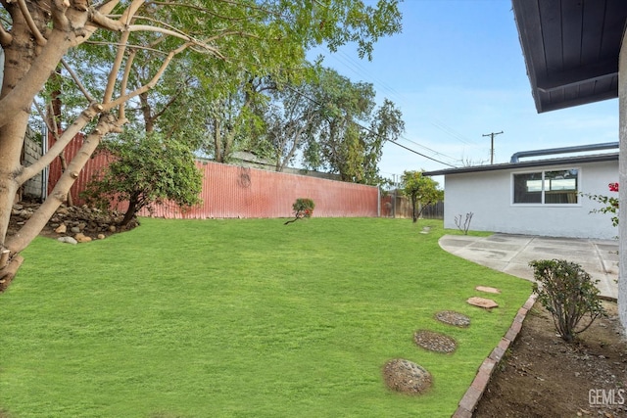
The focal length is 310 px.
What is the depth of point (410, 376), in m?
2.387
